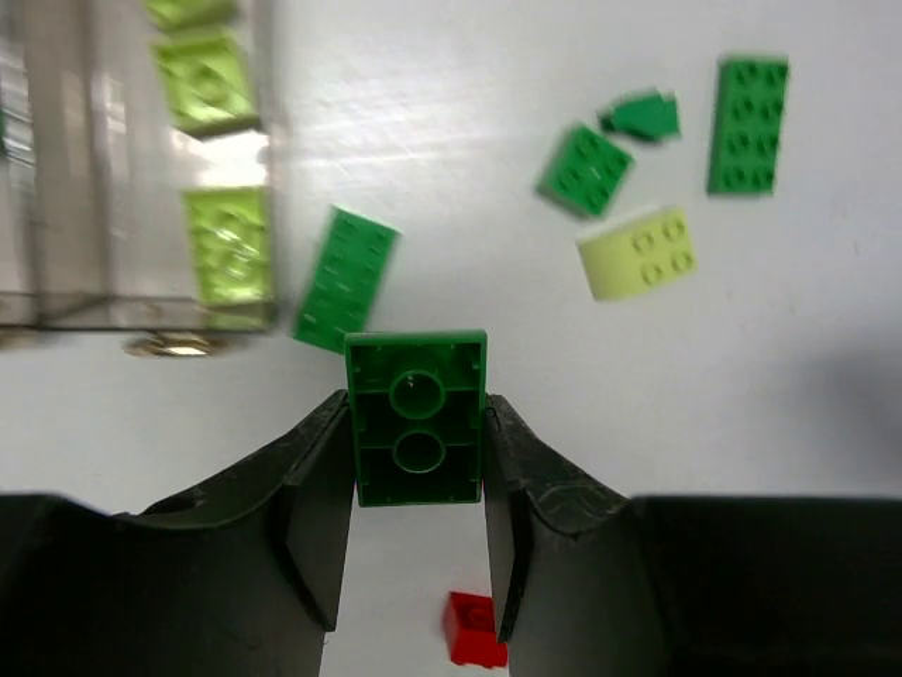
Operator: If someone looked at this image through the back of the sheet, on which side of the yellow-green lego near x=630, y=260 would they see the green brick near x=415, y=384, right or left?
Robot: right
Operator: Which horizontal direction in the image must a gripper holding the red lego near x=468, y=621 go to deliver it to the yellow-green lego near x=630, y=260, left or right?
Robot: right
Operator: Dragging the dark green lego near x=587, y=169 to the right in the image: toward the centre or away from the centre?
Robot: away from the centre
Operator: If something is placed just left of the dark green lego near x=587, y=169 in the picture, is it on the side of the dark green lego near x=587, y=169 that faces the green brick near x=415, y=384?
Robot: yes
